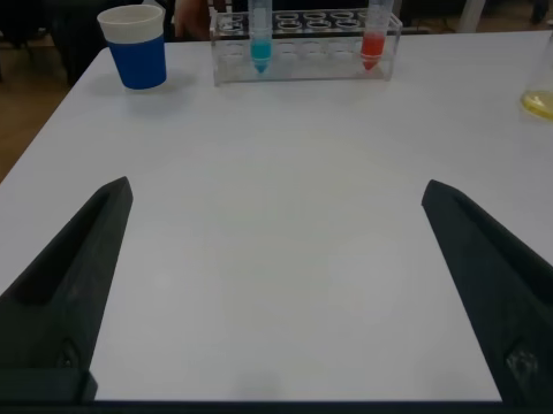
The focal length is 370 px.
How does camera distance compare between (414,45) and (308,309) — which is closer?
(308,309)

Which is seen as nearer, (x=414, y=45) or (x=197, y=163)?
(x=197, y=163)

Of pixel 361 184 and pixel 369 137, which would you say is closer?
pixel 361 184

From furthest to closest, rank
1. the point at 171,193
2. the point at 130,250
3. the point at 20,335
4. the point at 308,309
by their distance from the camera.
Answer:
the point at 171,193 → the point at 130,250 → the point at 308,309 → the point at 20,335

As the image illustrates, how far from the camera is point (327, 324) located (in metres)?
0.245

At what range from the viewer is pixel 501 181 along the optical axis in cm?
35.8

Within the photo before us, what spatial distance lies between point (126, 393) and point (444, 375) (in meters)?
0.186

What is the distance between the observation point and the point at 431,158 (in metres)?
0.382

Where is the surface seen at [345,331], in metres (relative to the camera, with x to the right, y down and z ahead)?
(0.043, 0.080, 0.242)

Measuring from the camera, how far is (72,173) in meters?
0.352

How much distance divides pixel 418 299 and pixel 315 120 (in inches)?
9.53

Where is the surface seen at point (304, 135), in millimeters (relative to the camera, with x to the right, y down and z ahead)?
(30, -79, 409)

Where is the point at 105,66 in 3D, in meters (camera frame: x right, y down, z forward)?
(-0.257, -0.212, 0.537)

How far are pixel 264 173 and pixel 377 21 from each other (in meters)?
0.260

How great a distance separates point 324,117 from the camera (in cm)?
43.7

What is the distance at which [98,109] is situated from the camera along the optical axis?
1.452ft

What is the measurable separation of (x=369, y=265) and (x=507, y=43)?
1.778ft

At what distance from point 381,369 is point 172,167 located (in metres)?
0.254

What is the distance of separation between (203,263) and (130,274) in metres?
0.054

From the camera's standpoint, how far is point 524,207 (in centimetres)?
33.2

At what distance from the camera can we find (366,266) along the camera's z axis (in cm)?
28.1

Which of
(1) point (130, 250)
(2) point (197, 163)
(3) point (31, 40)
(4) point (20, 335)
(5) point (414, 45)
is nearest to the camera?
(4) point (20, 335)

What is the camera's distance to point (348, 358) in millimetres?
230
